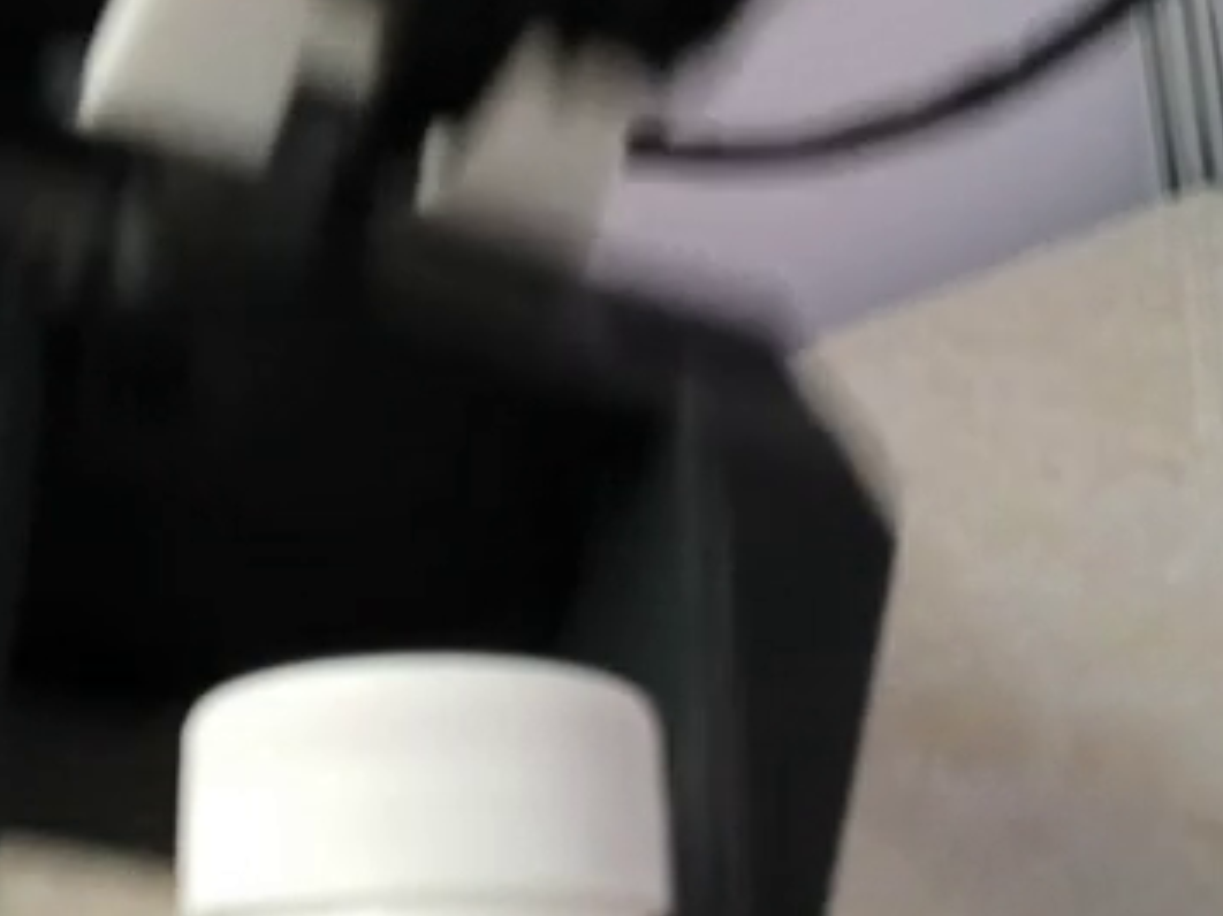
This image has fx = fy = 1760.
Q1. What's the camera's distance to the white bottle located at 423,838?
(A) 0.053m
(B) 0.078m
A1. (B) 0.078m

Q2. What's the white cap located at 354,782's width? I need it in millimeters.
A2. 11mm

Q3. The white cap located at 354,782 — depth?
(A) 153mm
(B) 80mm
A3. (B) 80mm

